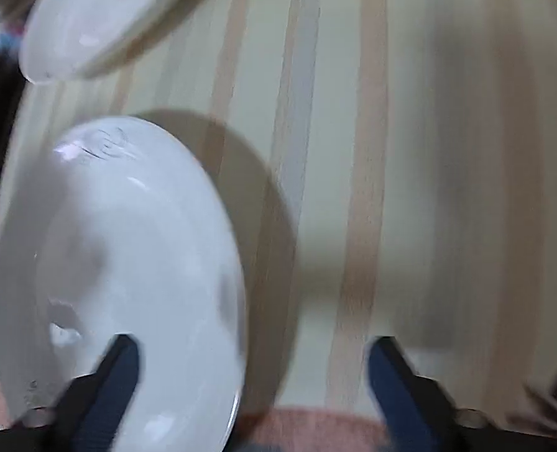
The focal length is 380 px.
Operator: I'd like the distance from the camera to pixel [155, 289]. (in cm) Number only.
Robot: 17.3
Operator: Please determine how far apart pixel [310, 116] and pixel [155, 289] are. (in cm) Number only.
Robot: 10.5
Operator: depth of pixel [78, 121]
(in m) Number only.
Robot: 0.222
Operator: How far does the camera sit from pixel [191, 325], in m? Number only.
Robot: 0.161
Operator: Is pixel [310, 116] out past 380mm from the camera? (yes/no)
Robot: No
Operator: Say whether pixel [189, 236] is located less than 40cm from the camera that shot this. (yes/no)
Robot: Yes
